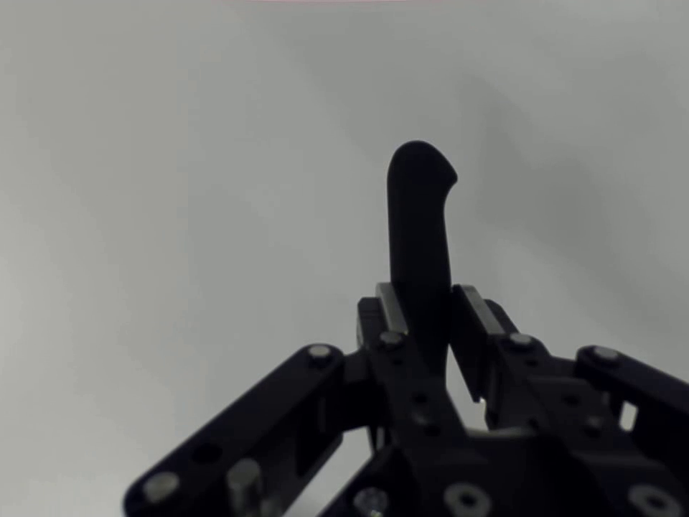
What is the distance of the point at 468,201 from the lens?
237 millimetres

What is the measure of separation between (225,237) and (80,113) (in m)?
0.100

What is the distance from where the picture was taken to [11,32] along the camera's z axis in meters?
0.252

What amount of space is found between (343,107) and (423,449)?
192mm

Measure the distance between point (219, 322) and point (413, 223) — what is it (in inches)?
4.56

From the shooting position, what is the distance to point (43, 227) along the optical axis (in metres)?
0.245

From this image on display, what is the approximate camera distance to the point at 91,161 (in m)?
0.246

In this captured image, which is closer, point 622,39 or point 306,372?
point 306,372

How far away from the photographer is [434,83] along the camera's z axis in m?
0.241

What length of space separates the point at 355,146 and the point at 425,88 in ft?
0.146

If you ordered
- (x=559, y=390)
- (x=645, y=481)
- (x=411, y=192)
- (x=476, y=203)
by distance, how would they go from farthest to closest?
(x=476, y=203) → (x=411, y=192) → (x=559, y=390) → (x=645, y=481)

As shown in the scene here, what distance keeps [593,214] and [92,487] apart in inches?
10.81

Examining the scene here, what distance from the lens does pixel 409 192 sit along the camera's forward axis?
17.4 cm

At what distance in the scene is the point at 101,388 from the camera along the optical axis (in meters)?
0.240

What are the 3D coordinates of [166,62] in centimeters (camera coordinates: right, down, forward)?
(-9.1, -9.9, 24.7)

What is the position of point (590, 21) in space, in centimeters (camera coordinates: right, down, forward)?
(11.8, -11.4, 24.0)

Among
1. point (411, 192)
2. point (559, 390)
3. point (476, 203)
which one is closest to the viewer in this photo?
point (559, 390)

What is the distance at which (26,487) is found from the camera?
0.783 ft

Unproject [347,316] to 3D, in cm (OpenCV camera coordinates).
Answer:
(0.1, 2.8, 23.6)

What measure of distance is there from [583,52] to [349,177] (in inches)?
4.99

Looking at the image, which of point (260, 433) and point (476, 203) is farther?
point (476, 203)

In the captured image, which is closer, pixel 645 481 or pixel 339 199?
pixel 645 481

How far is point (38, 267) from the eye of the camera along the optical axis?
0.244 metres
